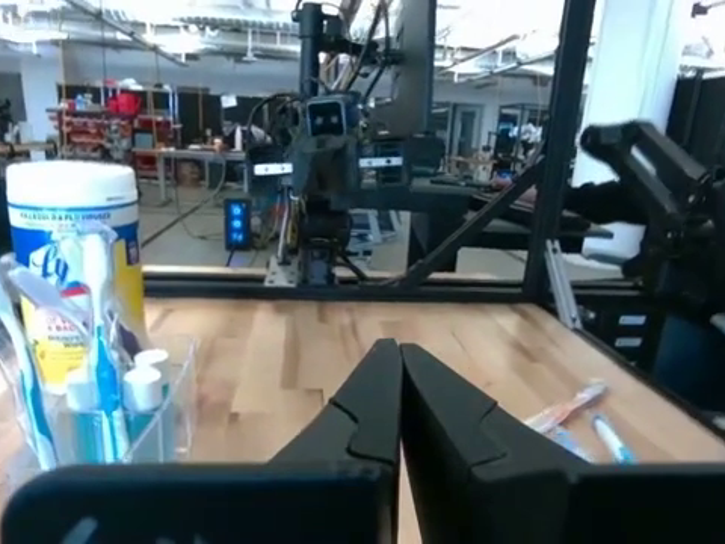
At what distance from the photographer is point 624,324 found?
0.846m

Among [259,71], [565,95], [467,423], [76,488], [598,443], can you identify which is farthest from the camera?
[259,71]

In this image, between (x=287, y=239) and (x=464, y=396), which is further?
(x=287, y=239)

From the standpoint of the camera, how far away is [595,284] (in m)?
0.844

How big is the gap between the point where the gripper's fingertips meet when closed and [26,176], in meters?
0.428

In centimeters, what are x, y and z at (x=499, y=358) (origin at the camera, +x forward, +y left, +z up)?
(58.0, -16.1, -10.3)

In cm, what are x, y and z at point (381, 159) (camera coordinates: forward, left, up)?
(56.1, -2.1, 12.8)

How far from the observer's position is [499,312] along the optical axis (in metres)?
0.752

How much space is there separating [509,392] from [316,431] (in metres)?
0.475

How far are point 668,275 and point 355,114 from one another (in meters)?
0.611

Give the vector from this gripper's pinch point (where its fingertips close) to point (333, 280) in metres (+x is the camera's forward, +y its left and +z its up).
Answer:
(0.650, 0.054, 0.007)

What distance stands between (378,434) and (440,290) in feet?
2.355

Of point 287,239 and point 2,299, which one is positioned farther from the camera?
point 287,239

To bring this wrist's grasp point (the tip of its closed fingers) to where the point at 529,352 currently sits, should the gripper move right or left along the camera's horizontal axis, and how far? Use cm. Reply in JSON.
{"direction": "right", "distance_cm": 19.6}

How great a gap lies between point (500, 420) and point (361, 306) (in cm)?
65.0

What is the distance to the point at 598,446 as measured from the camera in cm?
42.2

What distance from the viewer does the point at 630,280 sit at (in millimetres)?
880

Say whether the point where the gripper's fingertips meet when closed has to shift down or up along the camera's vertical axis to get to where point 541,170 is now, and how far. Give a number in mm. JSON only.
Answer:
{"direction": "up", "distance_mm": 176}

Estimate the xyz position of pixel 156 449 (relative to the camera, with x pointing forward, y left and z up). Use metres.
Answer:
(0.302, 0.129, -0.111)

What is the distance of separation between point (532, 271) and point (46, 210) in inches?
26.25

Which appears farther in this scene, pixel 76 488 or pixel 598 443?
pixel 598 443

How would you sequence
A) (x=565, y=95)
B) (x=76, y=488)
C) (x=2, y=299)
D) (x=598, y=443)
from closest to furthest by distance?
(x=76, y=488) < (x=2, y=299) < (x=598, y=443) < (x=565, y=95)

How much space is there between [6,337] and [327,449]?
28.2 cm

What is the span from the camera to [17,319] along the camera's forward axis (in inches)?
10.76

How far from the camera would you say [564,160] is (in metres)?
0.737

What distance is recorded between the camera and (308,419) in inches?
16.70

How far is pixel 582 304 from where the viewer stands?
0.815 meters
